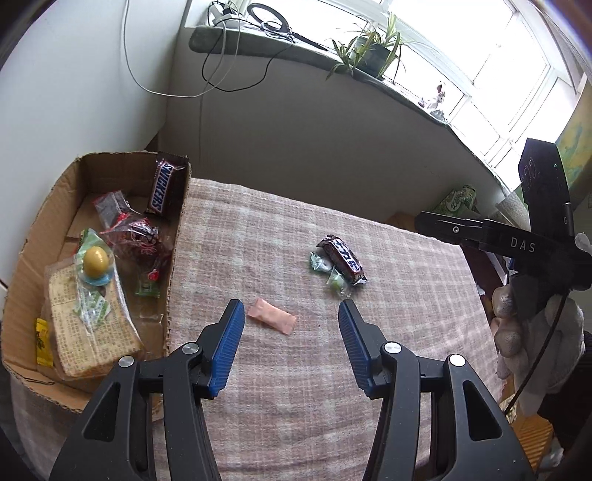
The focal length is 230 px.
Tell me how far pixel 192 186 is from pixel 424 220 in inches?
10.94

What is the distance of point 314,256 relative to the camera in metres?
0.29

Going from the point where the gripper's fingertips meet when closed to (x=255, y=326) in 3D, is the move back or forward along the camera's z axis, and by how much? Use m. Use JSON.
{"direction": "forward", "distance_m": 0.084}

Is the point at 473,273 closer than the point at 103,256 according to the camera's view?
No

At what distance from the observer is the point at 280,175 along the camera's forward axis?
72.8 cm

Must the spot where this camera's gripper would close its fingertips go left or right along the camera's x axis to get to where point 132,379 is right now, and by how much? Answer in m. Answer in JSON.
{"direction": "left", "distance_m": 0.053}

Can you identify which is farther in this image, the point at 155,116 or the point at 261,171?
the point at 261,171

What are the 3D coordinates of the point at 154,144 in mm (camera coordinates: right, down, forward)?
(-439, -323, 578)

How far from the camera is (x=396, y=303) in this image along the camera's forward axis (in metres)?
0.30

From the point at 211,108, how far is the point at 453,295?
746 millimetres

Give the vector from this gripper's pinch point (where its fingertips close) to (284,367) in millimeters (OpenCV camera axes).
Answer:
(-7, 84, 69)

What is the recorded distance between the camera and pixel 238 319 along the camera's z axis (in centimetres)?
10.4

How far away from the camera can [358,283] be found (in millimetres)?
289

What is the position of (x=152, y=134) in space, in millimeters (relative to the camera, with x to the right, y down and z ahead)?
(-383, -307, 483)

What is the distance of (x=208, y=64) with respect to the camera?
41.6cm

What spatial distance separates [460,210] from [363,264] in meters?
0.77

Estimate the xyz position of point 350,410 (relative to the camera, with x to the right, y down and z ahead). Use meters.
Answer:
(0.062, 0.174, 0.188)

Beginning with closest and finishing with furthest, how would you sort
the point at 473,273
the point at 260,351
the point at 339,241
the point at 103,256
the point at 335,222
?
the point at 103,256
the point at 260,351
the point at 339,241
the point at 335,222
the point at 473,273

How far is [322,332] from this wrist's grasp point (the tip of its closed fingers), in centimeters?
12.7

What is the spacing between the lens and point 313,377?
202 mm

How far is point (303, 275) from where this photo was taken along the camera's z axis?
27.1 centimetres

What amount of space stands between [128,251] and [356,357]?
0.20 metres

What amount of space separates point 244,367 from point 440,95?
3.485 feet

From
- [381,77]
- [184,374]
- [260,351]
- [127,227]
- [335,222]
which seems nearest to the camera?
[184,374]

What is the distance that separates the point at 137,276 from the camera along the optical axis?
0.585 feet

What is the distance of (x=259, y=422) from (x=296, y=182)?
71.0 centimetres
